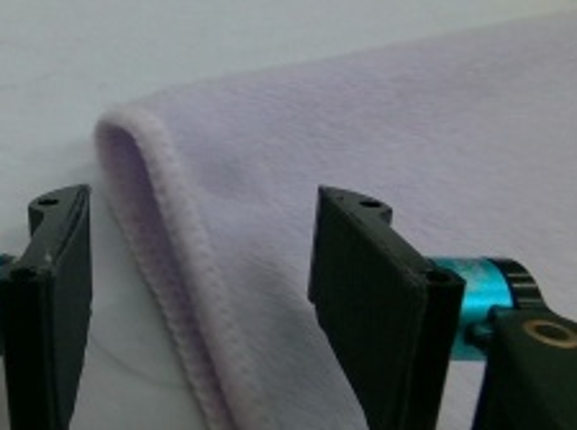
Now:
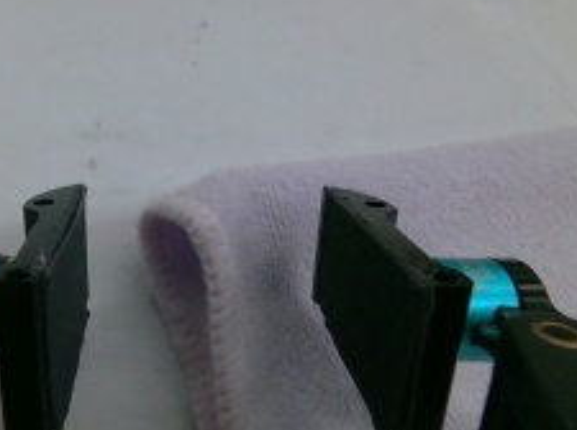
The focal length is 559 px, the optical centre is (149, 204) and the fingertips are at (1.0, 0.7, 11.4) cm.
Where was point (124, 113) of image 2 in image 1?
[7, 24]
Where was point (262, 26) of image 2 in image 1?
out of view
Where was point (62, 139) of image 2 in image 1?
out of view
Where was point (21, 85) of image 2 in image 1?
out of view
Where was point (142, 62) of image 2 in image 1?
out of view
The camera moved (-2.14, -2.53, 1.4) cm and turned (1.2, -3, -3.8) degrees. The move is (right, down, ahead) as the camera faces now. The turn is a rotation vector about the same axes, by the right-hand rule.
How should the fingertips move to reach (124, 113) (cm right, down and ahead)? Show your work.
Match in image 1: (7, 24)
Lens distortion: small
Without the rotation = (7, 24) rotated by (-1.2, 3, 3.8) degrees = (50, 31)
Parallax in y = 31 - 113 = -82 px
Pixels from centre = 31 - 204 = -173 px
Depth = (focal length · move down - pixels from centre · move ahead) / parallax = (559 · (-2.53) - (-173) · 1.4) / (-82) = (-1414.27 - (-242.2)) / (-82) = -1172.07 / (-82) = 14.3 cm
Right of the camera = (x - centre x) · depth / focal length = (124 - 149) · 14.3 / 559 = -0.6 cm
Down from the camera = (y - centre y) · depth / focal length = (113 - 204) · 14.3 / 559 = -2.3 cm
Offset = (right, down, depth) - fingertips = (-0.6, -2.3, 14.3) - (1.0, 0.7, 11.4) = (-1.6, -3.0, 2.9) cm
Between the fingers? no
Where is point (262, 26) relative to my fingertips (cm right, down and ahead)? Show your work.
Match in image 1: out of view, so can't triangulate
Depth ≈ 16.9 cm
Right of the camera = (x - centre x) · depth / focal length = (262 - 149) · 16.9 / 559 = 3.4 cm
Down from the camera = (y - centre y) · depth / focal length = (26 - 204) · 16.9 / 559 = -5.4 cm
Offset = (right, down, depth) - fingertips = (3.4, -5.4, 16.9) - (1.0, 0.7, 11.4) = (2.4, -6.1, 5.5) cm
Between the fingers? no
